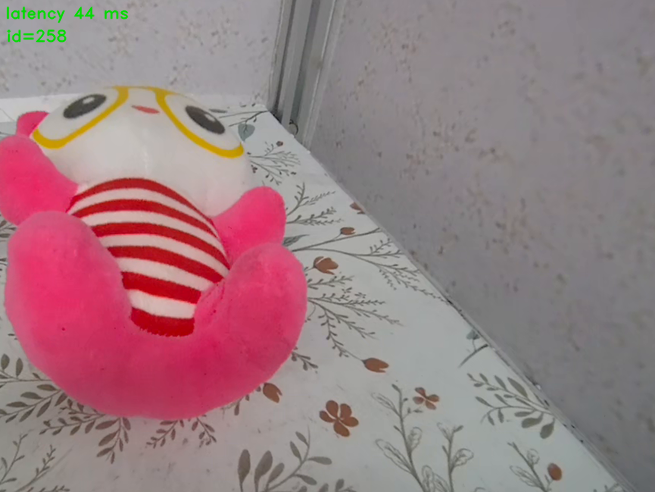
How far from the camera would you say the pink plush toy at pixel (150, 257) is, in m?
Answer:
It's 0.182m away.
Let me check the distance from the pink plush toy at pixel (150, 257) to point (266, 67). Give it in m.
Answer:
That's roughly 0.395m.
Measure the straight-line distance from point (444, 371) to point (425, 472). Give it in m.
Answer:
Somewhere around 0.061m.
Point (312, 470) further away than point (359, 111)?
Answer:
No.
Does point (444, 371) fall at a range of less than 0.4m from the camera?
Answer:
Yes.
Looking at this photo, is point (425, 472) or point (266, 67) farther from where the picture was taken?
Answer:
Point (266, 67) is deeper.
